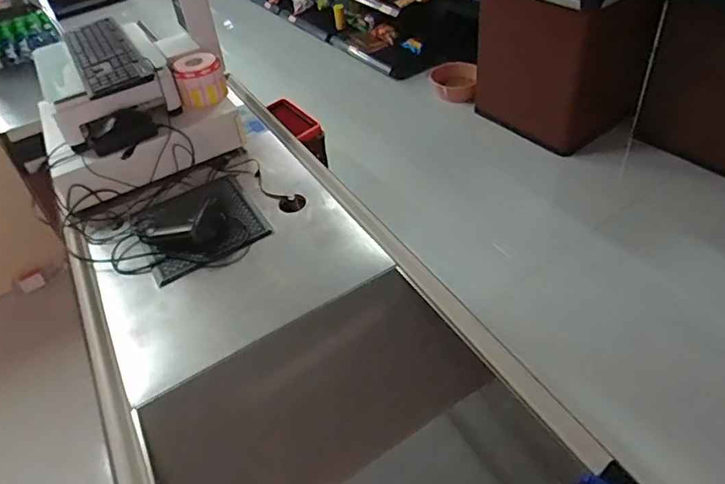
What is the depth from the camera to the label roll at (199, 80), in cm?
128.2
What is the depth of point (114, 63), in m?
1.205
